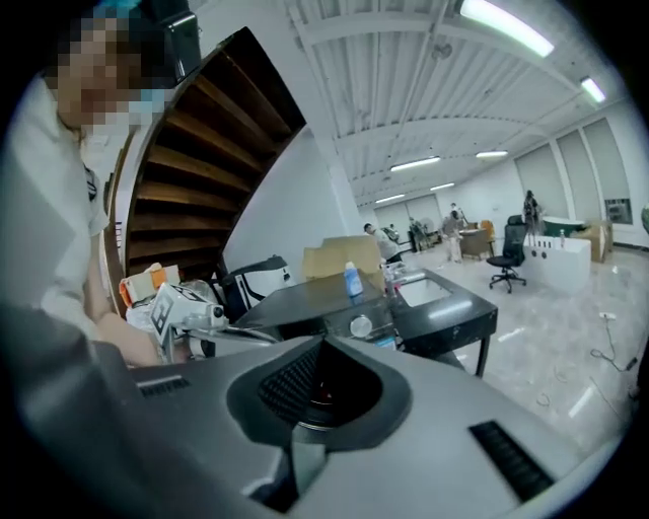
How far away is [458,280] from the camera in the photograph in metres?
2.591

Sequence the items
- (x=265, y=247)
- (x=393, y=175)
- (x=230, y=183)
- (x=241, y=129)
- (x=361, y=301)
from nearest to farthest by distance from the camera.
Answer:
(x=361, y=301)
(x=241, y=129)
(x=230, y=183)
(x=265, y=247)
(x=393, y=175)

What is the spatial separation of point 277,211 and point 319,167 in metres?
0.674

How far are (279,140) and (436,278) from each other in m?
2.113

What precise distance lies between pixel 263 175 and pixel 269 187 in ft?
0.495

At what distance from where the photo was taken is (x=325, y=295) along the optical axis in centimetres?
60.8

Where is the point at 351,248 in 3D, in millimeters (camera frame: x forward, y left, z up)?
(1077, -167, 77)

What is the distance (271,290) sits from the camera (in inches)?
51.51

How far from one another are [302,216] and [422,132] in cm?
259.7

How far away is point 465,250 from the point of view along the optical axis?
3.248 meters

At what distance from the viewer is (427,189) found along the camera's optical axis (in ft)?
13.524

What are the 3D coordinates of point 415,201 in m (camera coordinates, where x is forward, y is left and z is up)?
(4.470, -2.878, 1.933)

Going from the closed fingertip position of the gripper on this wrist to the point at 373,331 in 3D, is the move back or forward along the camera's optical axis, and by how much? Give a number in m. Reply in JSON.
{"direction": "forward", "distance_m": 0.326}

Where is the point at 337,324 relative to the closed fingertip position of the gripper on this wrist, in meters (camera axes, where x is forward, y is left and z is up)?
(0.323, -0.034, -0.139)

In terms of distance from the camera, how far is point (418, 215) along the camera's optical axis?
450.4 cm

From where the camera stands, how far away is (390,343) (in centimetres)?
43.6

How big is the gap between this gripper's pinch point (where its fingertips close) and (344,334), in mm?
369

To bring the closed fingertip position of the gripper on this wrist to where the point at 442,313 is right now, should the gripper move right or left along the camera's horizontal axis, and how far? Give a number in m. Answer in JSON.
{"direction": "right", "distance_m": 0.591}

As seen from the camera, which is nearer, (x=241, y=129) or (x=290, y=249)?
(x=241, y=129)

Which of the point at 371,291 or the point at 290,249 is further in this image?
the point at 290,249

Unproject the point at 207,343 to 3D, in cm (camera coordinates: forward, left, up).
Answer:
(12.2, 12.5, -8.7)

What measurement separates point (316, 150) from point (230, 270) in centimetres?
184.9

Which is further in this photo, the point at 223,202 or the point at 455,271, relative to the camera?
the point at 455,271

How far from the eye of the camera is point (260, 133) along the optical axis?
114.0cm

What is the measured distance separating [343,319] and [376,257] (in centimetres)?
65.3

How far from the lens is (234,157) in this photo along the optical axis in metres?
1.107

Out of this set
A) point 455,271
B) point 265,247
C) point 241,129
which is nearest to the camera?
point 241,129
